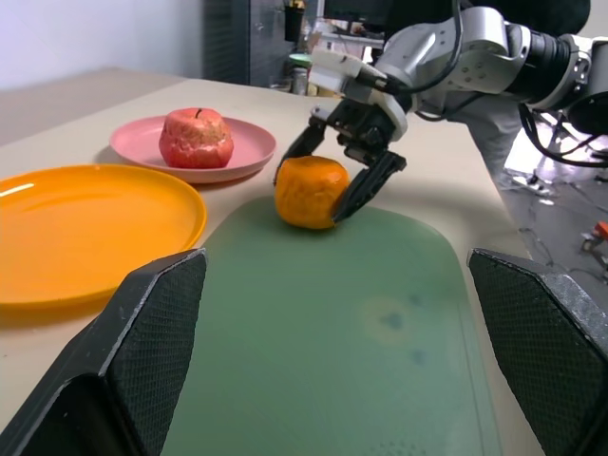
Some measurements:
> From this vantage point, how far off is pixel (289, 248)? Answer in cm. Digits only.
31.8
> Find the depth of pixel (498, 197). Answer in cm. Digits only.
45.4
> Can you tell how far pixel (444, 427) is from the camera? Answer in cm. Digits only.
19.8
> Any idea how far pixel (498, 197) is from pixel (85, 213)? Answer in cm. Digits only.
44.9
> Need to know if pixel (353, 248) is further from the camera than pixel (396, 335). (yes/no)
yes
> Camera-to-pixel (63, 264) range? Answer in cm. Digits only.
27.2
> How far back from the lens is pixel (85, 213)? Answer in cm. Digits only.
33.1
